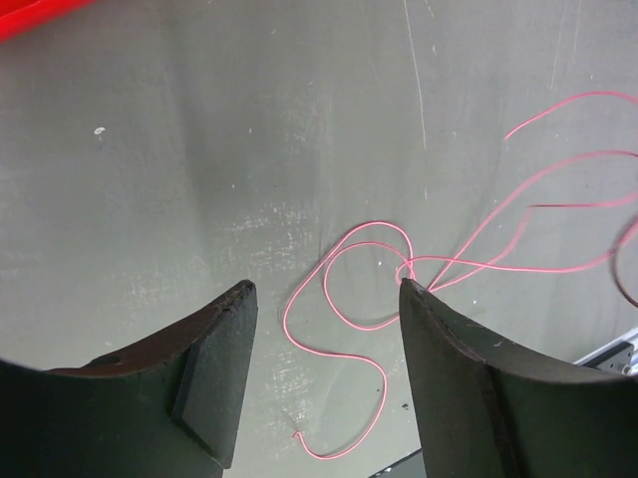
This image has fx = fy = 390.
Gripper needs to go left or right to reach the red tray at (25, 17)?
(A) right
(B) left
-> (B) left
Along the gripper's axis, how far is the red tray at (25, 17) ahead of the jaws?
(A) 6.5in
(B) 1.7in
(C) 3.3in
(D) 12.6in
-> (B) 1.7in
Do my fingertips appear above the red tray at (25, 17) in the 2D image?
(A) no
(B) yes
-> (A) no
